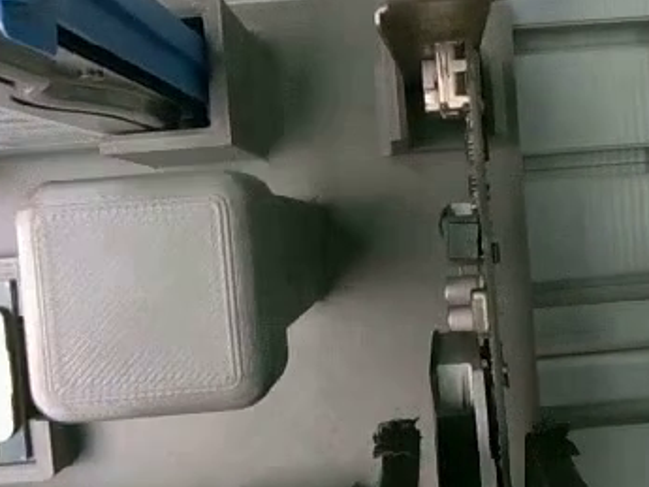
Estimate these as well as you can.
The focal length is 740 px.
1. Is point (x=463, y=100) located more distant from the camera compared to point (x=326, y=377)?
no
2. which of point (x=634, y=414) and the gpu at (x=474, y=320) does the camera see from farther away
point (x=634, y=414)
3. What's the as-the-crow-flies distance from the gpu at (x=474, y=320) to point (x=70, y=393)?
83 millimeters
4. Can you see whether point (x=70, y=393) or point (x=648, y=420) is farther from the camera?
point (x=648, y=420)
